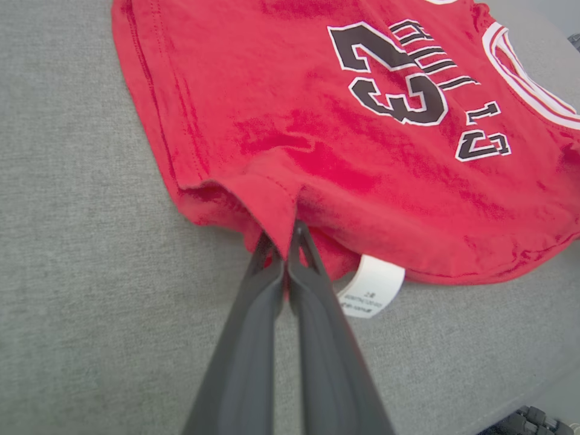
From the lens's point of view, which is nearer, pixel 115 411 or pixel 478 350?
pixel 115 411

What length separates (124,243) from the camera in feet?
0.478

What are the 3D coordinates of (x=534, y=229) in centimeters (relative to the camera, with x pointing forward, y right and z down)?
(22.0, 18.9, 1.0)

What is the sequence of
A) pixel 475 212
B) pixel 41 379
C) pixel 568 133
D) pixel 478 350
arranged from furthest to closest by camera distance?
pixel 568 133
pixel 475 212
pixel 478 350
pixel 41 379

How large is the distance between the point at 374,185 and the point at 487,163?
0.373ft

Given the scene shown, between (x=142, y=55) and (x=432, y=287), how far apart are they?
240 mm

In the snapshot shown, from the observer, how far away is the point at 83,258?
139 millimetres

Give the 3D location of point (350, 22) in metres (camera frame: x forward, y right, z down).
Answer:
(0.248, 0.053, -0.171)

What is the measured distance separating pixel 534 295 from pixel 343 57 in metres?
0.238

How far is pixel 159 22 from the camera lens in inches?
7.61

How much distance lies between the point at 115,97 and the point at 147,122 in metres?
0.027

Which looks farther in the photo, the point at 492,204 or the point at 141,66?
the point at 492,204

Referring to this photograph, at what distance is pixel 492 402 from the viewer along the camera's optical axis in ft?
0.595

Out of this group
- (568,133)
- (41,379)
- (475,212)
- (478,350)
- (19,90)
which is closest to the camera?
(41,379)

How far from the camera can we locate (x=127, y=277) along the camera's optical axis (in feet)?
0.465

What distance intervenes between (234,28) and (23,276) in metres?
0.204

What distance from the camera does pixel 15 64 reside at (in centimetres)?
16.2

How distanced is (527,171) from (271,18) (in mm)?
253

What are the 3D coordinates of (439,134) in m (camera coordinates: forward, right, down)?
(0.232, 0.121, -0.067)

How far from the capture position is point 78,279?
0.136 m

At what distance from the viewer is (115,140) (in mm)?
160

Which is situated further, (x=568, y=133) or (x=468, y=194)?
(x=568, y=133)

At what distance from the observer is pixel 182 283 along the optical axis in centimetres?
14.8
